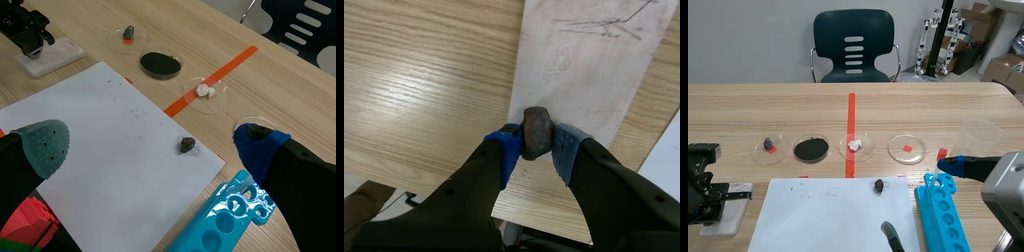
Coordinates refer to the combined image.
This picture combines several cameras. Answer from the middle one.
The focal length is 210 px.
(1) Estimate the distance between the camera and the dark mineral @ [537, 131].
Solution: 0.126 meters.
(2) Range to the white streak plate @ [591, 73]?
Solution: 0.099 meters.
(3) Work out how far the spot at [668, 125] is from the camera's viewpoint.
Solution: 0.119 meters.
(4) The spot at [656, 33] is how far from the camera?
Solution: 0.088 meters.
